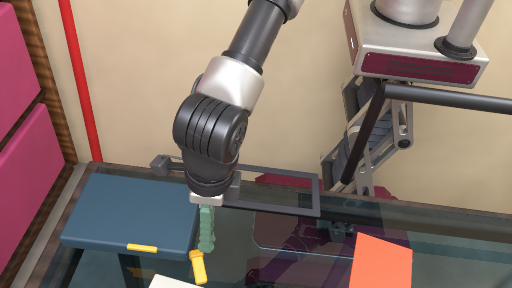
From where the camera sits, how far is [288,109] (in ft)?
5.423

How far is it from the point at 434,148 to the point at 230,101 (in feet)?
4.948

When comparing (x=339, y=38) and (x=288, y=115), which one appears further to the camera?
(x=288, y=115)

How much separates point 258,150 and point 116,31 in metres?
0.783

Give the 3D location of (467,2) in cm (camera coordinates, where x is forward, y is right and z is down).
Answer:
(78.0, 41.7, -27.9)

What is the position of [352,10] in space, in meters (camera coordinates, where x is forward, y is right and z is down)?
(0.967, 0.236, -0.326)

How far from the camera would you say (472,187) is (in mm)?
1900

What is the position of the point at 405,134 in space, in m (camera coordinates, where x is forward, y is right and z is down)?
(1.073, 0.405, -0.026)

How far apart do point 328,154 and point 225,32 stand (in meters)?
0.578

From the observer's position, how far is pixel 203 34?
1442 mm

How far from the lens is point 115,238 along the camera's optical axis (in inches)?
31.51

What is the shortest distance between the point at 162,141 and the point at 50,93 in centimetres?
50.3

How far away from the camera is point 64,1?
1379 millimetres

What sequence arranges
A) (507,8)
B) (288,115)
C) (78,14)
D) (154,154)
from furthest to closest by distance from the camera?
(154,154) → (288,115) → (78,14) → (507,8)

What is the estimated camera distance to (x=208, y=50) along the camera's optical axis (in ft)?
4.876

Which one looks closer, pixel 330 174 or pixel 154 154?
pixel 330 174

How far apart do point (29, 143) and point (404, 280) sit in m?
1.382

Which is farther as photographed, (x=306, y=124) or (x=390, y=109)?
(x=306, y=124)

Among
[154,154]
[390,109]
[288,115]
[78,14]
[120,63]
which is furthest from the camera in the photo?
[154,154]

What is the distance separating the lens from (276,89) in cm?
158.7

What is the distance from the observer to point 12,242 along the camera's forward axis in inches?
58.25

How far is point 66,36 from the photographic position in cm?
147.8

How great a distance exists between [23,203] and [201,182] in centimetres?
129.4
